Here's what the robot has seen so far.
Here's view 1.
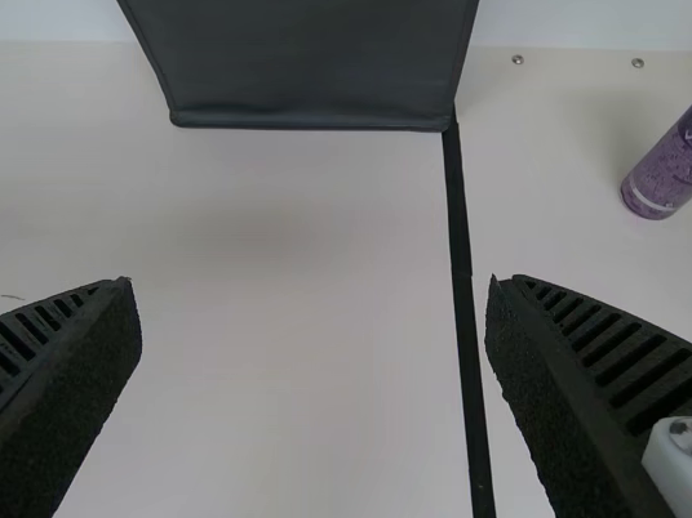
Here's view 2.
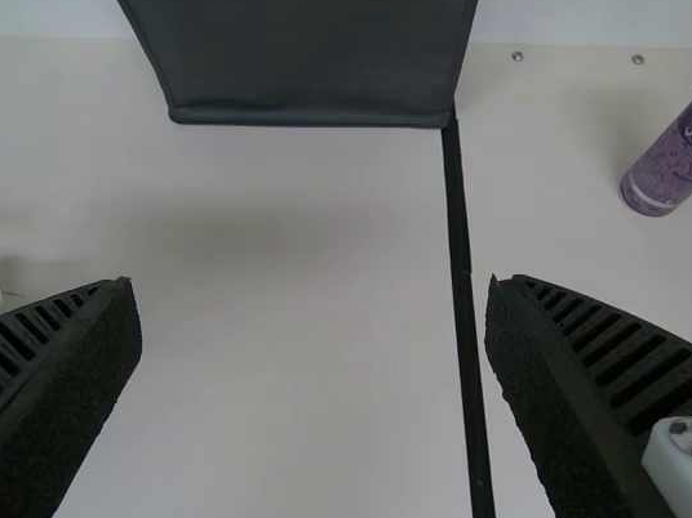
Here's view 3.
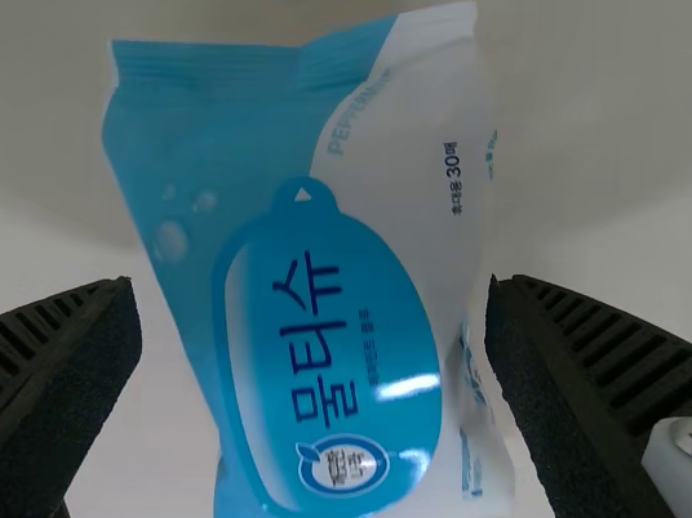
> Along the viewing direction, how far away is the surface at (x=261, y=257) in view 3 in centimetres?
10 cm
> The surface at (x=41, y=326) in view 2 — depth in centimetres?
9 cm
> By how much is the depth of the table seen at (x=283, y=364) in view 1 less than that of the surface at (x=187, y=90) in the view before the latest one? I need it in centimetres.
7 cm
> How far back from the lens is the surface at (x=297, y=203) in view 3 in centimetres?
11 cm
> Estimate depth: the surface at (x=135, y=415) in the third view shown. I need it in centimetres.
18 cm
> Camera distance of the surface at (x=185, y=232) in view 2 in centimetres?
49 cm
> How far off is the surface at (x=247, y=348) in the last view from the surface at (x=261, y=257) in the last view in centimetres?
2 cm
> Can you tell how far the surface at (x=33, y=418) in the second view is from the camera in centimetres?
7 cm
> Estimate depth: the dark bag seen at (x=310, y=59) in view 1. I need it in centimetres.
46 cm
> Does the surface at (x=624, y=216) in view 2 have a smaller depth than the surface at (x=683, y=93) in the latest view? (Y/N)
N
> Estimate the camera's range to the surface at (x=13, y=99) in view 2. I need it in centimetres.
55 cm
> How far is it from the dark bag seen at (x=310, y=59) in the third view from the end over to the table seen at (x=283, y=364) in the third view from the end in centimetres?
28 cm
